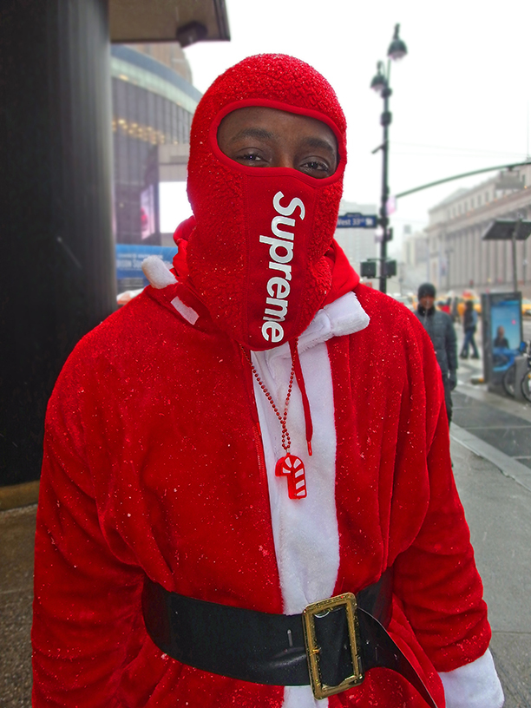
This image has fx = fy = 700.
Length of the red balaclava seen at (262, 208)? 32.3 centimeters
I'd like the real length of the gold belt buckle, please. 10.5 centimeters
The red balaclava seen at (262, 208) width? 16.0 centimeters
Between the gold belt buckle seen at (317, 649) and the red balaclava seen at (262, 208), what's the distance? 47.6 centimeters
